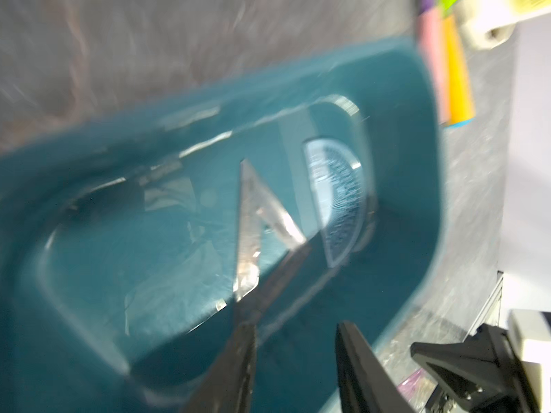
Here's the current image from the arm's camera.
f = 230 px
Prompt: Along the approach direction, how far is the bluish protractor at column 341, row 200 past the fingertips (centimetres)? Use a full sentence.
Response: Counting only the direction the gripper points, the bluish protractor at column 341, row 200 is ahead of the jaw tips by 11.6 cm.

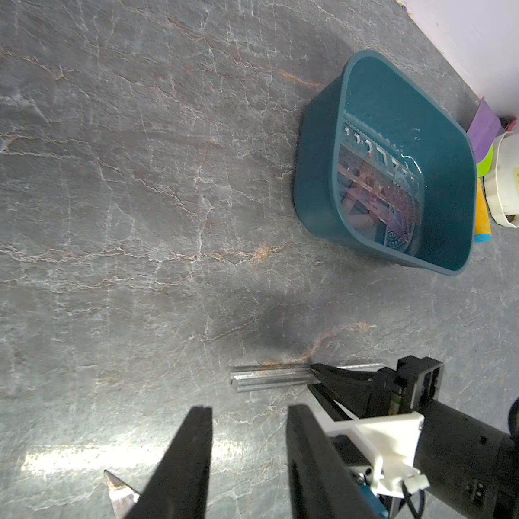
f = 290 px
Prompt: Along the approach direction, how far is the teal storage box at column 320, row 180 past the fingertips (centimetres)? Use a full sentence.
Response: Counting only the direction the gripper points, the teal storage box at column 320, row 180 is ahead of the jaw tips by 18.1 cm.

